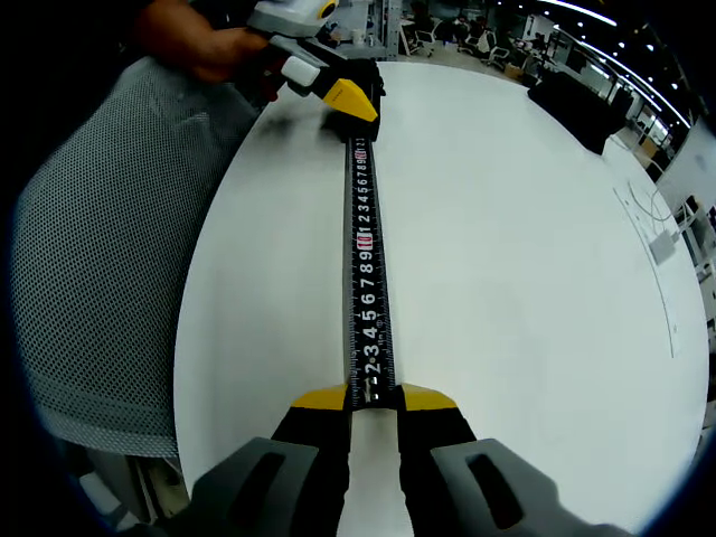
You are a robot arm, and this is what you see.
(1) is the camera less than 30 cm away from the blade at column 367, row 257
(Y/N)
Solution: Y.
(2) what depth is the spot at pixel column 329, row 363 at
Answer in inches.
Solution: 5.2 in.
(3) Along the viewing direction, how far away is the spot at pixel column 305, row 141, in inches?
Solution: 9.0 in.
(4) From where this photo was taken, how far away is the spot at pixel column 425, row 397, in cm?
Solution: 8.8 cm.
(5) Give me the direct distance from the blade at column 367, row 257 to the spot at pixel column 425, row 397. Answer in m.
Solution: 0.091 m.
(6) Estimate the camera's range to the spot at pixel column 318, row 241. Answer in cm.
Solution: 16.9 cm.
